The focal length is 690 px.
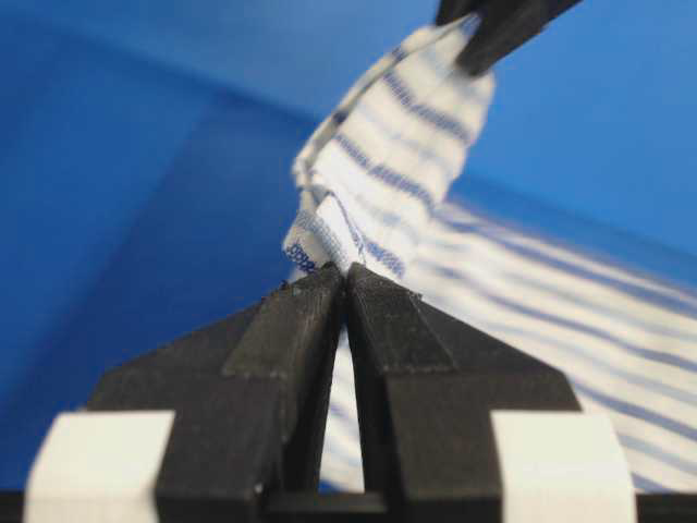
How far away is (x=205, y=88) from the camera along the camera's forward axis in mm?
353

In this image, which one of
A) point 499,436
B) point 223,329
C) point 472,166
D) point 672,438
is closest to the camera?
point 499,436

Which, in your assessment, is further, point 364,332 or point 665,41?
point 665,41

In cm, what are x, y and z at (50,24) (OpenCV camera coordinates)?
(-15.2, -12.4, 36.7)

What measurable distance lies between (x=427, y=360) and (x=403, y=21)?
1.076 ft

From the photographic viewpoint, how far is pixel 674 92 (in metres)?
0.378

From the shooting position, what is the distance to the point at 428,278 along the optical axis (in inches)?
11.96

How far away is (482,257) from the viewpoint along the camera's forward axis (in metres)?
0.312

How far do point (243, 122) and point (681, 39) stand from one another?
0.258m

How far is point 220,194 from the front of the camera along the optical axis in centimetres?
31.9

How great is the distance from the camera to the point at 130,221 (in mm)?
308

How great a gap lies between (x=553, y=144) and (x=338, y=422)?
0.183 m

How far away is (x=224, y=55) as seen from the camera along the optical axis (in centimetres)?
36.7

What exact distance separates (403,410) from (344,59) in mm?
312

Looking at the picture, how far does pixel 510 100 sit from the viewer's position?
36.7 centimetres

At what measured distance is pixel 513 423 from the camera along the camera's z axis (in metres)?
0.077

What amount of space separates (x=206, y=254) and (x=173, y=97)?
94 millimetres

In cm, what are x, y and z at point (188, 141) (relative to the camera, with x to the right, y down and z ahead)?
(-7.1, -5.6, 33.4)

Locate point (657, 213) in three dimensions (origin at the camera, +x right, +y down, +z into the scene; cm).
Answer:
(15.3, -2.2, 33.3)

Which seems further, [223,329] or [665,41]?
[665,41]

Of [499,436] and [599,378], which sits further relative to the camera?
[599,378]

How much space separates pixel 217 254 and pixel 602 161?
0.642 ft

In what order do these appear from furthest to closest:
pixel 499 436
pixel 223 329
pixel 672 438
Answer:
pixel 672 438
pixel 223 329
pixel 499 436
